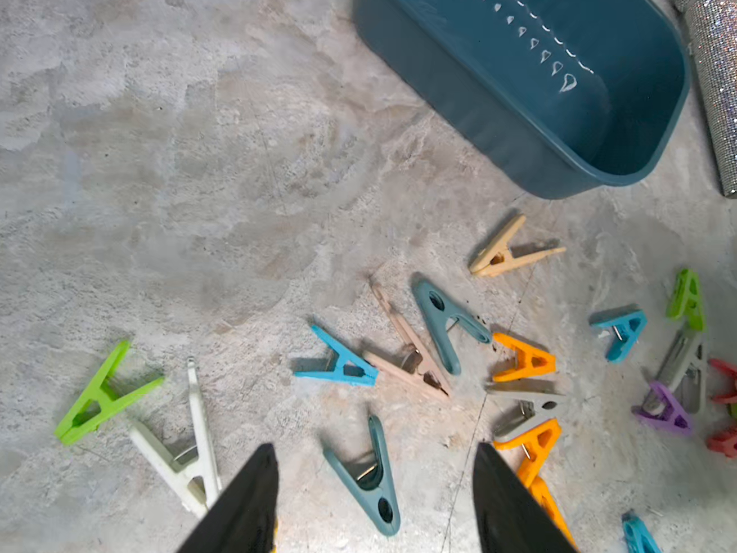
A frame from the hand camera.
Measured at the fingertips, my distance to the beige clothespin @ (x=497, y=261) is 7.6 inches.
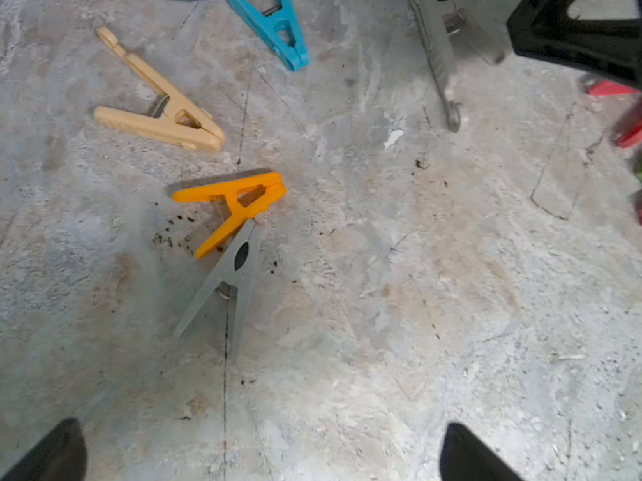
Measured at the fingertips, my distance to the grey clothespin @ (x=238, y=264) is 3.5 inches.
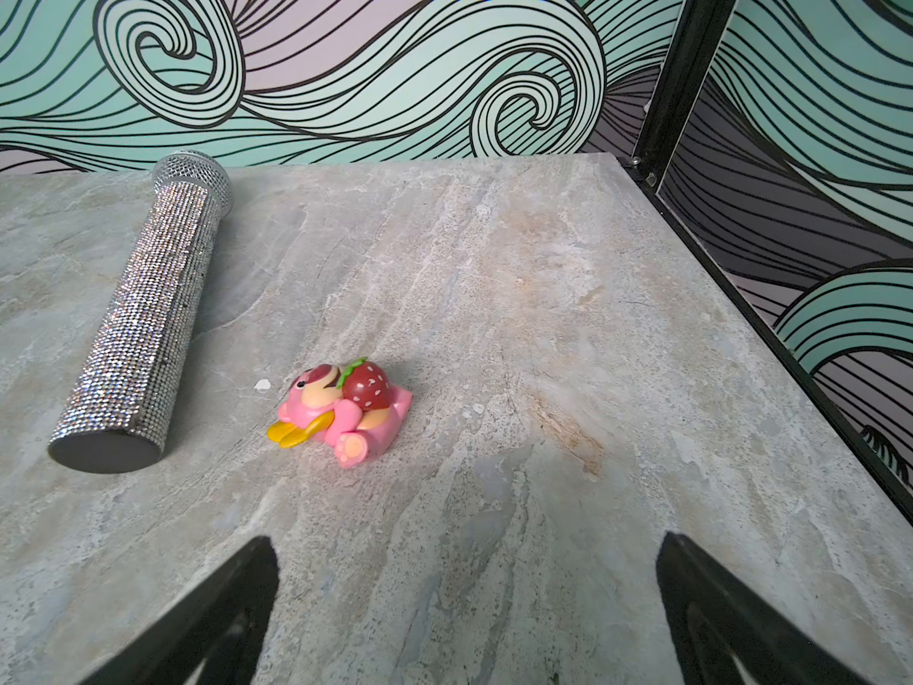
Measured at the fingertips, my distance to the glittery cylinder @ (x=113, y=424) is 6.6 inches.
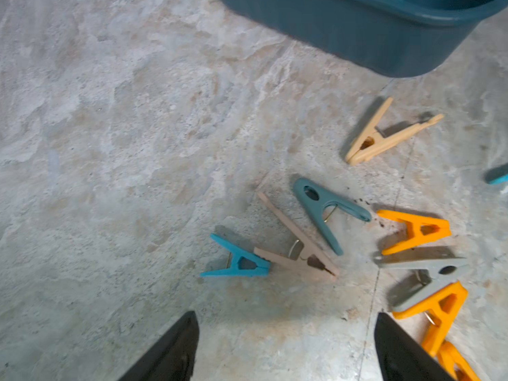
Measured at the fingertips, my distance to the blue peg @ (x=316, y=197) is 3.6 inches.
